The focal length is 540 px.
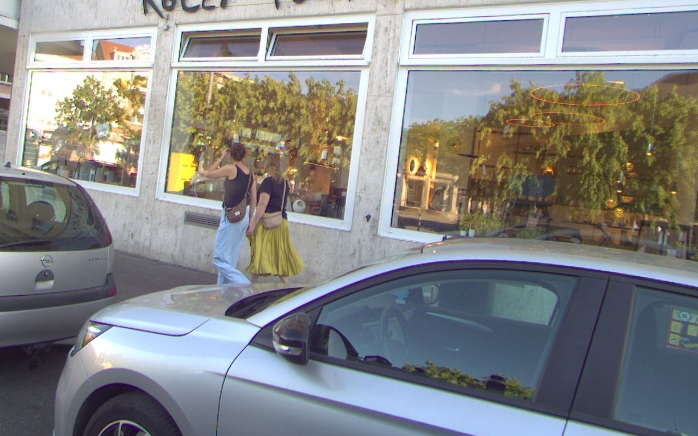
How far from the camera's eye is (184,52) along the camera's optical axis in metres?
7.89

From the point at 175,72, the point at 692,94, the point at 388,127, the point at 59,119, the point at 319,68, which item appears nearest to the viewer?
the point at 388,127

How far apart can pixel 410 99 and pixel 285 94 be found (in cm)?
941

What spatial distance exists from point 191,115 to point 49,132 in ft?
12.2

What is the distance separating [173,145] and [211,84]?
22.0 feet

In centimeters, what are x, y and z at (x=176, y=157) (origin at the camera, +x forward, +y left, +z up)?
(820, 273, 92)

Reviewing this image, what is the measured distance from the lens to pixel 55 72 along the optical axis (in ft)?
29.4

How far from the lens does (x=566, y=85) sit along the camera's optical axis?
6616mm

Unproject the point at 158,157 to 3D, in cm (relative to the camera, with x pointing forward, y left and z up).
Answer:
(795, 293, 89)

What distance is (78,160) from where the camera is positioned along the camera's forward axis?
357 inches

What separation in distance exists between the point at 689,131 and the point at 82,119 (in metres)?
11.1

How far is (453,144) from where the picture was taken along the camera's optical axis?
1167cm

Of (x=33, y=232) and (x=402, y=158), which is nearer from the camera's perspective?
(x=33, y=232)

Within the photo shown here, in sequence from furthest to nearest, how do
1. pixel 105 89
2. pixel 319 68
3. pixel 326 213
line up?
pixel 105 89 → pixel 326 213 → pixel 319 68

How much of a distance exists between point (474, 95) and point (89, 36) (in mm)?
7573

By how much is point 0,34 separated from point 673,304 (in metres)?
11.9

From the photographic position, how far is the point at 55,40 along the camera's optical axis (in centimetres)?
901

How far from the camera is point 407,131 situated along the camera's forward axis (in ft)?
22.3

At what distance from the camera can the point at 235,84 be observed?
48.9ft

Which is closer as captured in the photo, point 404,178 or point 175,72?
point 404,178

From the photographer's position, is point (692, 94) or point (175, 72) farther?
point (692, 94)

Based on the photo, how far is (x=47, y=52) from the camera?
9600 mm

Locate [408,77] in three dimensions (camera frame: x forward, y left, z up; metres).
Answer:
(6.41, -0.68, 1.60)
